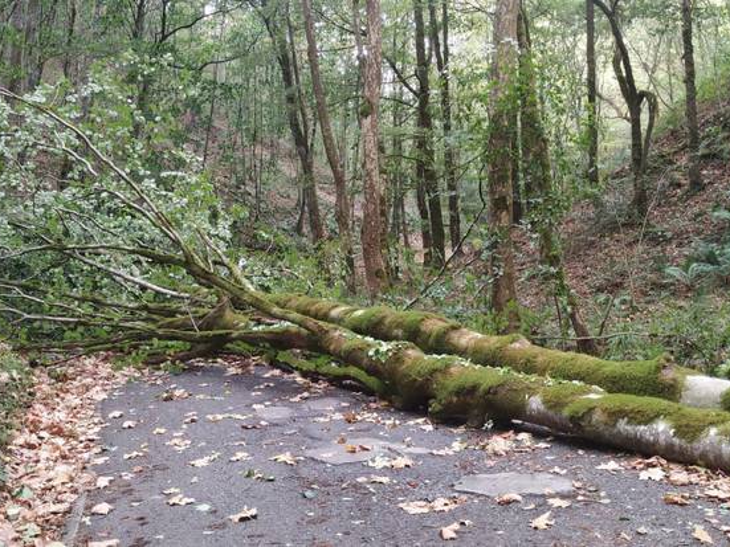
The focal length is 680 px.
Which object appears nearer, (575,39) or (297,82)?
(297,82)

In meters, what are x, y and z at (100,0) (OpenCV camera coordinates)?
(-8.33, -8.58, 21.22)

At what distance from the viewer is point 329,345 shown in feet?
27.7

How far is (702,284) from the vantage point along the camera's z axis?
510 inches

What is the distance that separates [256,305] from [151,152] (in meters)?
4.77

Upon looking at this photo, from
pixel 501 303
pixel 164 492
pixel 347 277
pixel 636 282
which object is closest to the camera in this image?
pixel 164 492

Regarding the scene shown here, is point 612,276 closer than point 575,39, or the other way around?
point 612,276

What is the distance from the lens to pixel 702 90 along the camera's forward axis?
918 inches

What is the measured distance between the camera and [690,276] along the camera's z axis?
43.6 feet

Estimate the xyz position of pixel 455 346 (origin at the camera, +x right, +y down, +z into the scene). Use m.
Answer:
(0.99, 0.81, 7.63)

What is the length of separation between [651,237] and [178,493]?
14444 millimetres

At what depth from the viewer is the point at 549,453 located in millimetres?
5364

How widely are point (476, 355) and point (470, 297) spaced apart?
21.2ft

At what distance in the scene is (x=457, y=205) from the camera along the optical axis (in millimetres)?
18958

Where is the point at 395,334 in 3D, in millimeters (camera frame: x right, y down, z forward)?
(366, 739, 8317)

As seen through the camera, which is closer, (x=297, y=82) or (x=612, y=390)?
(x=612, y=390)

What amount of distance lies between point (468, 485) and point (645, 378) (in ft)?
6.84

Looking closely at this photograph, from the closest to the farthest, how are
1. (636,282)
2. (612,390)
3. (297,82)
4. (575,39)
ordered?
(612,390), (636,282), (297,82), (575,39)

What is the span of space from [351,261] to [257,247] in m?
7.60

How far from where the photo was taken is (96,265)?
10.4 meters

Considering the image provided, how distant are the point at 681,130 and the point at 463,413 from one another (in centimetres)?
1937

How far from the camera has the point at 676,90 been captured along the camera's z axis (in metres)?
37.4

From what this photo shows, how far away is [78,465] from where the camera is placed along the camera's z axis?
5.63 metres
